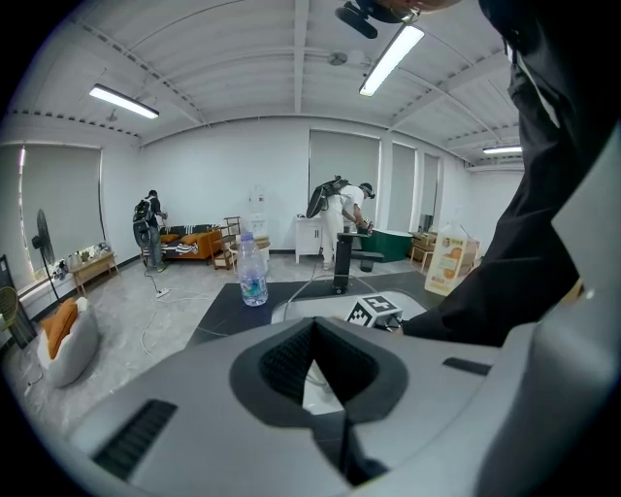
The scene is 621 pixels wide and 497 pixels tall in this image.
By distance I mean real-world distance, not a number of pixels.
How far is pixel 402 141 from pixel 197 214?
4531 millimetres

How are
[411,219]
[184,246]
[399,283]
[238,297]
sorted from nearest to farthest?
[238,297], [399,283], [184,246], [411,219]

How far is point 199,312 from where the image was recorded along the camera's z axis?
1.205m

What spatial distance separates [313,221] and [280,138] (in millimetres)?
1683

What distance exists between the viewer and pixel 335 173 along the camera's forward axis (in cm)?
265.3

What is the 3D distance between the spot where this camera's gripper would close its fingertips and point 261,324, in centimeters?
27.9

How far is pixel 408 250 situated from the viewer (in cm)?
262.3

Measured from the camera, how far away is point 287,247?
2.850 meters

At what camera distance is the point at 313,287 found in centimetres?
48.3

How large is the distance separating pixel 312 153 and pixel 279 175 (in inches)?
29.64

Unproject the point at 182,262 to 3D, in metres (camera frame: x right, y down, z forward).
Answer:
(-2.389, 0.277, 2.209)

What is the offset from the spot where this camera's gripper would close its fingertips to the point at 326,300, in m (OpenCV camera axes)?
(0.039, 0.111, 0.331)

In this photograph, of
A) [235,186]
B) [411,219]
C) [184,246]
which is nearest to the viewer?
[184,246]

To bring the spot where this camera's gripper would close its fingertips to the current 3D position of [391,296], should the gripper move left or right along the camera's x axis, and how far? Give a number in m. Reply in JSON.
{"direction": "right", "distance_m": 0.274}

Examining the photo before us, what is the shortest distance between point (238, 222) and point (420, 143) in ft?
14.400

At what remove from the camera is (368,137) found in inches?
97.73

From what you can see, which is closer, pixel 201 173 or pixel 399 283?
pixel 399 283

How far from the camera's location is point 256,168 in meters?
2.372

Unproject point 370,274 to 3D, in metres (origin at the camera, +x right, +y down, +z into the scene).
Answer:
(0.897, 0.407, 2.142)

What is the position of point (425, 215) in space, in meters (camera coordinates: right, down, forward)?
(2.829, -0.815, 3.072)

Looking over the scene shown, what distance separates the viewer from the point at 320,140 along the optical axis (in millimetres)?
2429

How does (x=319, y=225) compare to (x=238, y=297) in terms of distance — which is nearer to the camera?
(x=238, y=297)

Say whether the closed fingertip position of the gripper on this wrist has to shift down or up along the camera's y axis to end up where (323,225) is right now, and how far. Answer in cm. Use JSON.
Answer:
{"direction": "up", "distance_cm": 37.5}

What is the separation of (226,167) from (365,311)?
306.5 cm

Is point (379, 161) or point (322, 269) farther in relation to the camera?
point (379, 161)

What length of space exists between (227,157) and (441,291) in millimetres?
3247

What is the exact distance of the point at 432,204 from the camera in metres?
3.025
